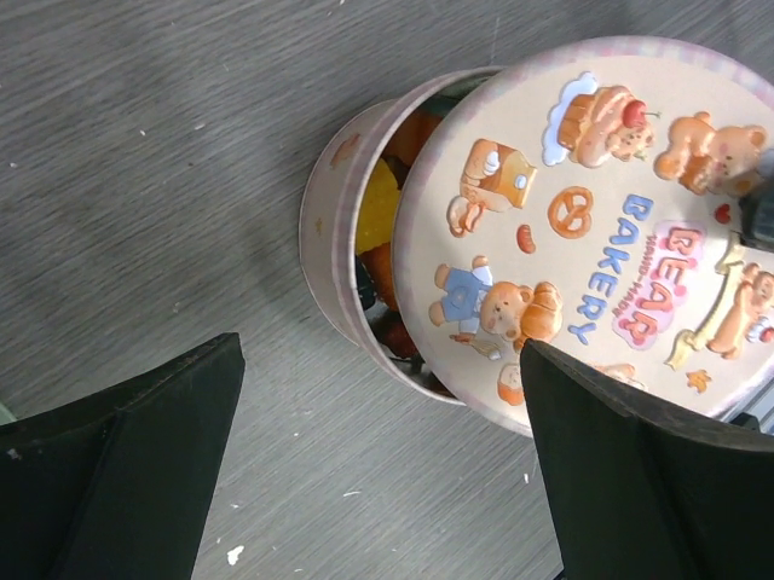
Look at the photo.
(1) Select left or right: where is the food at <525, 242> relative to the gripper in the picture?
a) left
b) right
Solution: b)
(2) the spot where the food at <525, 242> is: what camera-relative move (left/right, up/down, forward/back) gets the tin lid at <569, 212> there?
Solution: 13 millimetres to the left; 9 millimetres down; 2 millimetres forward
